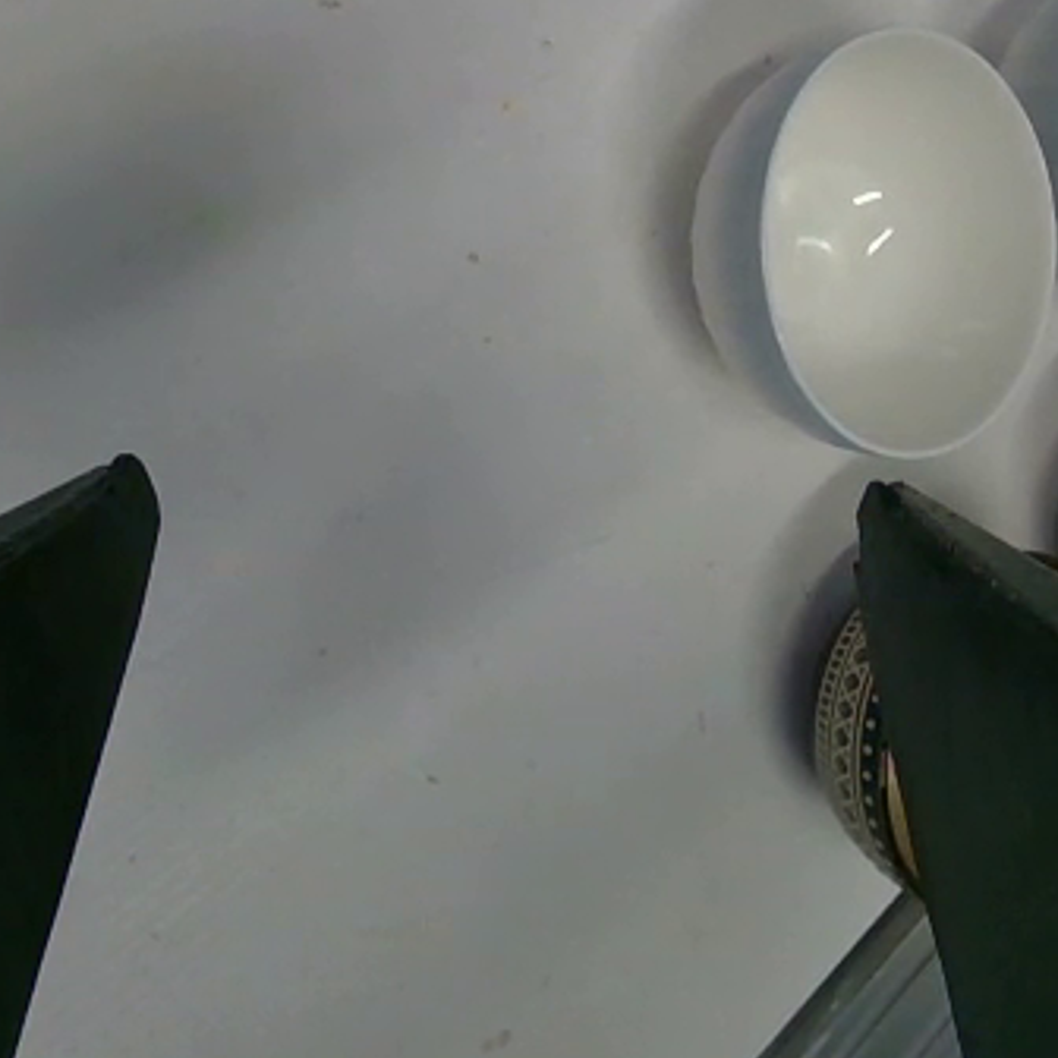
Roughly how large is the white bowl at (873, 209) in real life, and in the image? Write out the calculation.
True size ≈ 11.3 cm
Opposite edges: (873, 36), (873, 451)
Apparent size = 451 - 36 = 415 px
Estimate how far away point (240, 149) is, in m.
0.298
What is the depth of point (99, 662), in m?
0.134
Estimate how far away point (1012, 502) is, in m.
0.462
